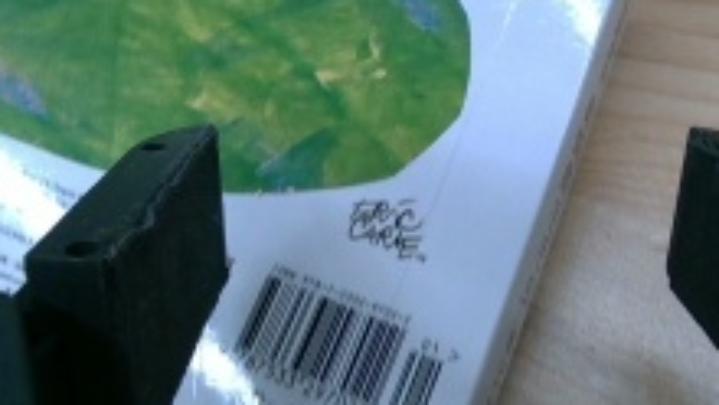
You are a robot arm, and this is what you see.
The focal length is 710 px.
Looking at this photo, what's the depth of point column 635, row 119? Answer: 5.6 inches
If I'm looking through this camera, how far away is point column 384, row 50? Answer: 4.8 inches
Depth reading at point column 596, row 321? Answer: 4.8 inches
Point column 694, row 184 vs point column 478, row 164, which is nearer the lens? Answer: point column 694, row 184
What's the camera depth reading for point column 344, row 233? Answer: 4.5 inches
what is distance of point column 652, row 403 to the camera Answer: 4.4 inches
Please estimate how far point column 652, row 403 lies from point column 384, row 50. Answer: 2.8 inches
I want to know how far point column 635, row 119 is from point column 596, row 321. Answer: 1.8 inches
